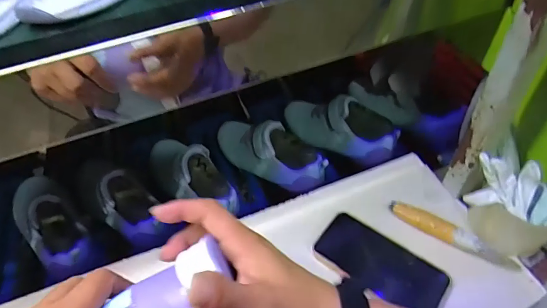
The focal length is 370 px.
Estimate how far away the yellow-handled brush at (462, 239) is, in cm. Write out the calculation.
Opposite edges: (389, 204), (518, 266)
True size across the line of sight ≈ 18.9 cm
Apparent size = √((518 - 389)² + (266 - 204)²) = 143 px
Depth = focal length · true size / apparent size = 370 · 18.9 / 143 = 48.9 cm
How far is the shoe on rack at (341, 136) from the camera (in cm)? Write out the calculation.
Opposite edges: (288, 104), (394, 146)
True size across the line of sight ≈ 21.1 cm
Apparent size = √((394 - 288)² + (146 - 104)²) = 114 px
Depth = focal length · true size / apparent size = 370 · 21.1 / 114 = 68.5 cm
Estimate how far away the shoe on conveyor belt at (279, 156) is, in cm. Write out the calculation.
Opposite edges: (220, 127), (325, 175)
True size across the line of sight ≈ 20.5 cm
Apparent size = √((325 - 220)² + (175 - 127)²) = 115 px
Depth = focal length · true size / apparent size = 370 · 20.5 / 115 = 66.0 cm
